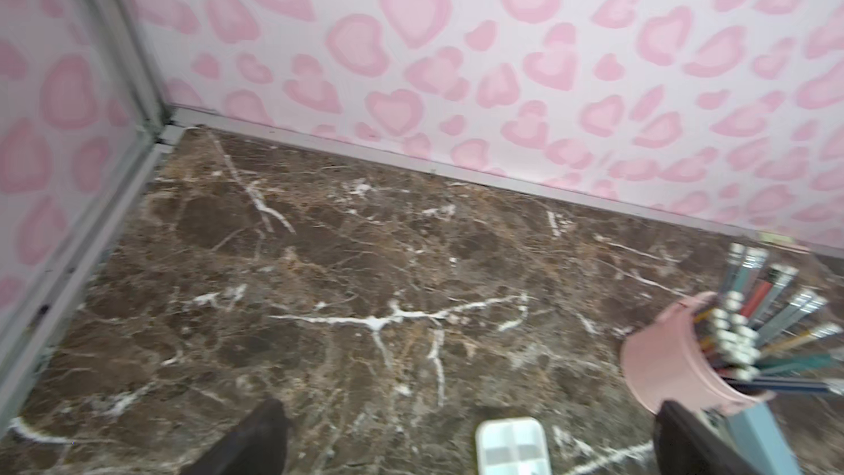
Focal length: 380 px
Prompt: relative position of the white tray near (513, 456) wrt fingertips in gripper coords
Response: 4 centimeters right, then 26 centimeters down, then 15 centimeters forward

